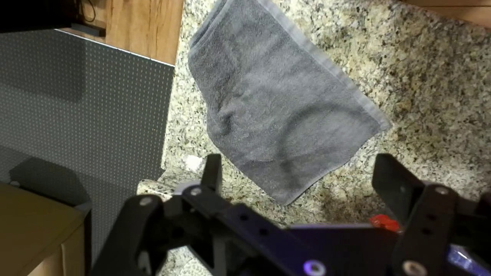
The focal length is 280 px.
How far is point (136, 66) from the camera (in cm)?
155.7
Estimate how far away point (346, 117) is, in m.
0.551
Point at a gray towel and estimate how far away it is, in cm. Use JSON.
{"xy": [294, 119], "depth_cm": 57.2}
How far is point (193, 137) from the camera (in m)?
0.666
